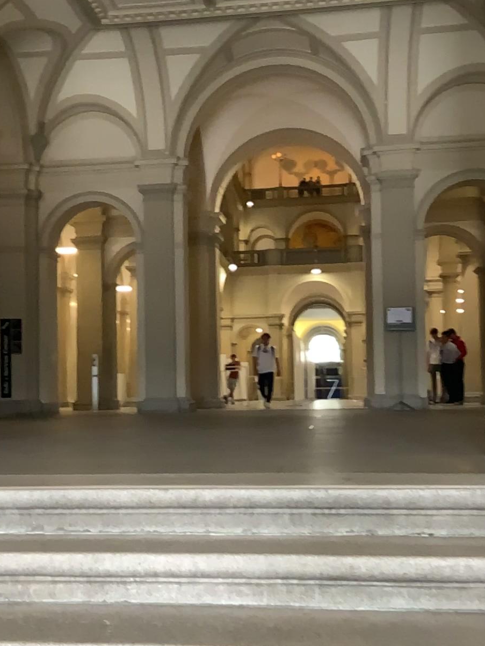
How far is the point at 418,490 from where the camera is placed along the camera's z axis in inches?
102

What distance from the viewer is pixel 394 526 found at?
2521 millimetres

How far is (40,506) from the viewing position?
270 cm

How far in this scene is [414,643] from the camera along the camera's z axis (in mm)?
2080

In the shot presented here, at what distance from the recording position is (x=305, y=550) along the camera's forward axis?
2.53m

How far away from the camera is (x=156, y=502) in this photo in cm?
271

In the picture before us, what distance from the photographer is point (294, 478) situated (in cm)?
289

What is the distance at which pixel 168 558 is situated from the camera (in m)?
2.49

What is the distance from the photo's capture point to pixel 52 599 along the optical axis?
230 cm
